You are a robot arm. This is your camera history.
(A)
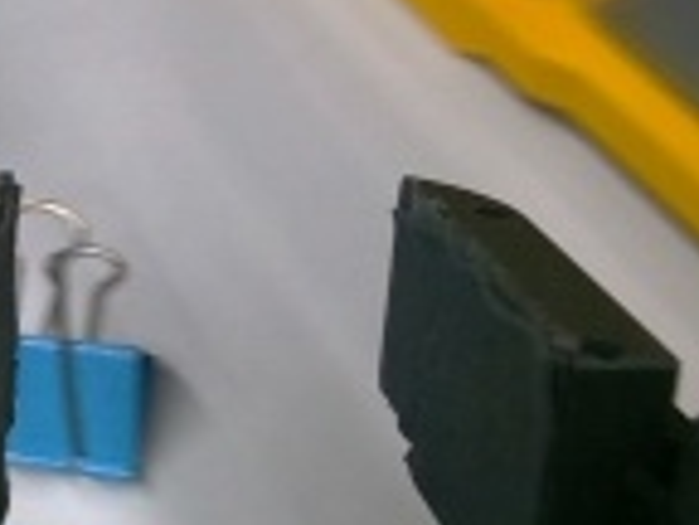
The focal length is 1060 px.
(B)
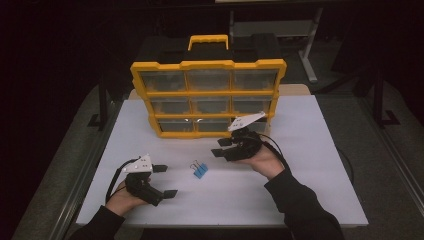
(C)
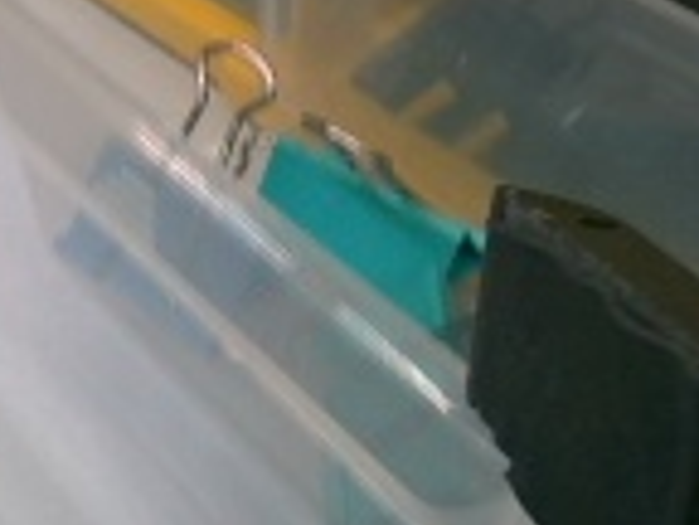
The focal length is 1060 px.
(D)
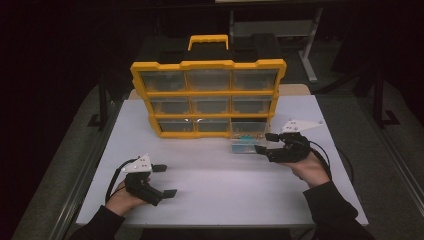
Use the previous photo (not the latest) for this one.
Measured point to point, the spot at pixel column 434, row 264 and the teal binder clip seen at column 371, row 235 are 1.3 cm apart.
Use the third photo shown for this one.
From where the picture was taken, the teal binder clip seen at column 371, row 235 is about 20.2 cm away.
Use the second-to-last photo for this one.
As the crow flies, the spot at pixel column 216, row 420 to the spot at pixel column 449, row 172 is 7.1 cm.
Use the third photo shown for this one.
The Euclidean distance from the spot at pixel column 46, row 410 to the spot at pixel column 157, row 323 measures 3.1 cm.
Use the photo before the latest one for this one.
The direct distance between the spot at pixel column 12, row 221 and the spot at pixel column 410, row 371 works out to 15.6 cm.
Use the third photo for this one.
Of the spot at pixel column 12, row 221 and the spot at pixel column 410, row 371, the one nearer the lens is the spot at pixel column 410, row 371.
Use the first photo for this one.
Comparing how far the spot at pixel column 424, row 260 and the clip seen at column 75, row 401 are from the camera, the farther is the clip seen at column 75, row 401.
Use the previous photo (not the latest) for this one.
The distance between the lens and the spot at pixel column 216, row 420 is 22.8 cm.
